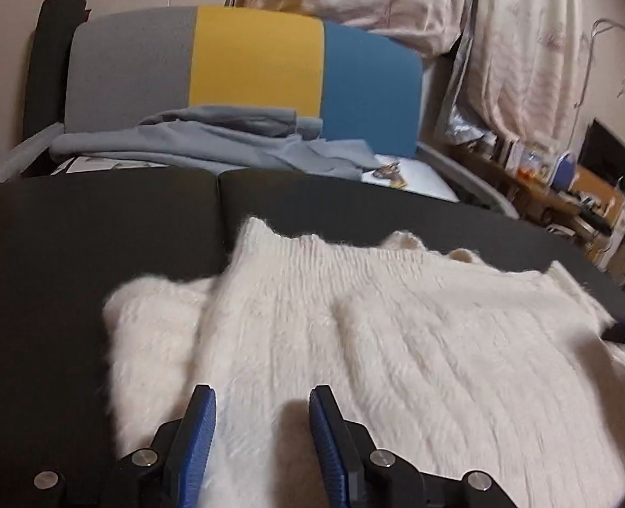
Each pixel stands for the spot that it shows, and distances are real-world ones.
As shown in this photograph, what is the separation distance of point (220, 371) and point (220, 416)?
0.065 ft

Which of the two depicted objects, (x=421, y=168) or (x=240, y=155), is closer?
(x=240, y=155)

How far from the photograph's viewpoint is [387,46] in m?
0.979

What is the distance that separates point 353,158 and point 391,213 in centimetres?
43.9

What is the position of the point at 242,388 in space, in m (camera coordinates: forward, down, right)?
(0.122, 0.053, -0.027)

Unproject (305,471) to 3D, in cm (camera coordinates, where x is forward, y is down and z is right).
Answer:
(9.7, 7.4, 0.0)

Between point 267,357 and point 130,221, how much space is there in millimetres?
233

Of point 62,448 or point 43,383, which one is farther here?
point 43,383

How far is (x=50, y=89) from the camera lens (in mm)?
704

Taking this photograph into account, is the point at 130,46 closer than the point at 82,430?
No

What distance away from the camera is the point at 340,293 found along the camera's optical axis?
0.191 m

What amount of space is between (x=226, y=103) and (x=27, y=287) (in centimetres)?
80.6

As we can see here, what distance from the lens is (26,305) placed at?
6.88 inches

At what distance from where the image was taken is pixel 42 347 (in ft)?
0.499

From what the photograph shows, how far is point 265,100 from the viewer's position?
88.8 cm

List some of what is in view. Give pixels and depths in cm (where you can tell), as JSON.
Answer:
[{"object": "round black table", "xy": [23, 307], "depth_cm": 17.2}, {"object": "white fluffy knit sweater", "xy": [403, 350], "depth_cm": 15.7}, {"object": "cluttered desk", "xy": [593, 198]}, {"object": "chair", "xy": [246, 73], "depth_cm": 84.6}]

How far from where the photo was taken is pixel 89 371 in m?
0.150

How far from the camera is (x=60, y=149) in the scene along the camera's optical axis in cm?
63.0
